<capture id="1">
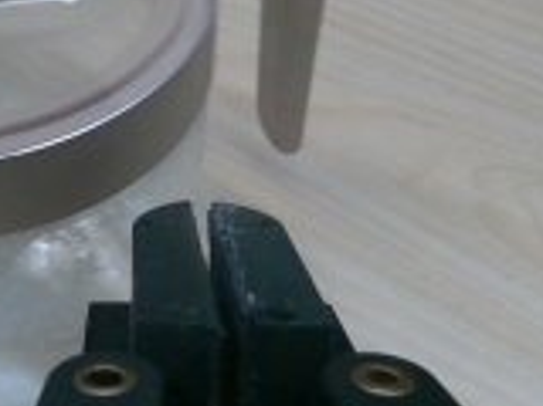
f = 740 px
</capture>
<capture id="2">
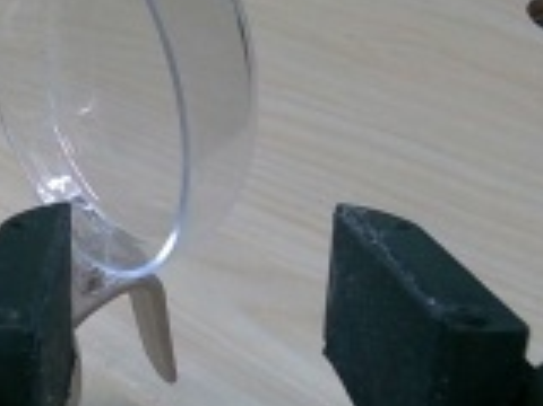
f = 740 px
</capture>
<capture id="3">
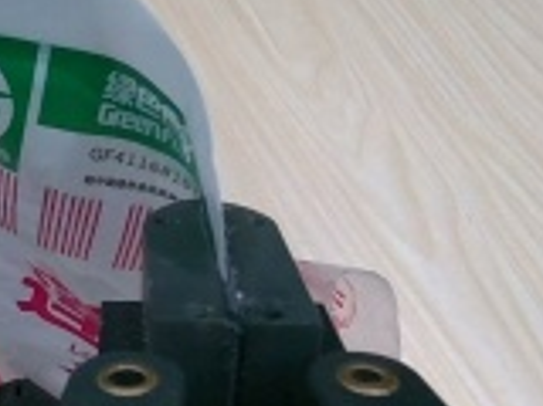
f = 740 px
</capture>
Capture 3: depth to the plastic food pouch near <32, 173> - 10.7 cm
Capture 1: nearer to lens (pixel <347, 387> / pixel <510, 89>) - pixel <347, 387>
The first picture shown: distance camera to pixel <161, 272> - 8.5 cm
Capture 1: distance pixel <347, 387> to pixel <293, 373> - 0.7 cm
